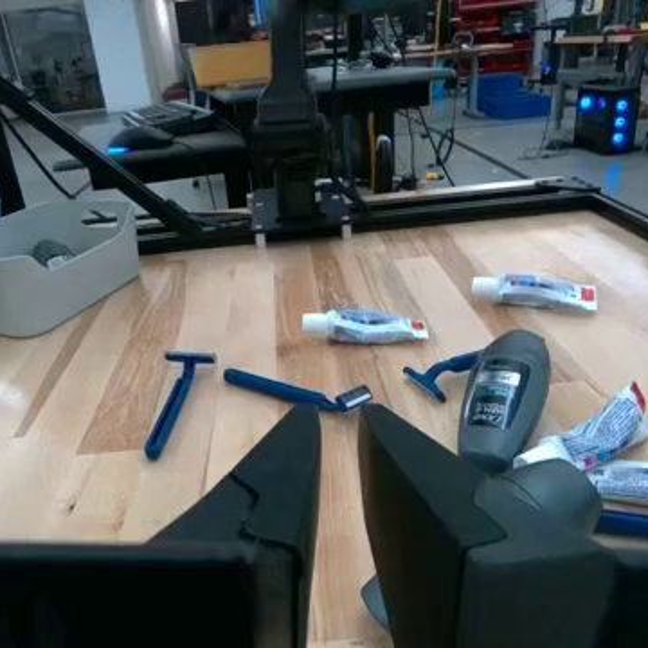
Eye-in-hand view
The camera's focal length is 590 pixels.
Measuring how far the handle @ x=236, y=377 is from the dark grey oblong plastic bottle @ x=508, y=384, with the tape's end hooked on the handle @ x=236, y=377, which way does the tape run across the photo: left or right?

right

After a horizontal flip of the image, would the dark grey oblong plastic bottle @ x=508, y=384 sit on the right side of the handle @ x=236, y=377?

no

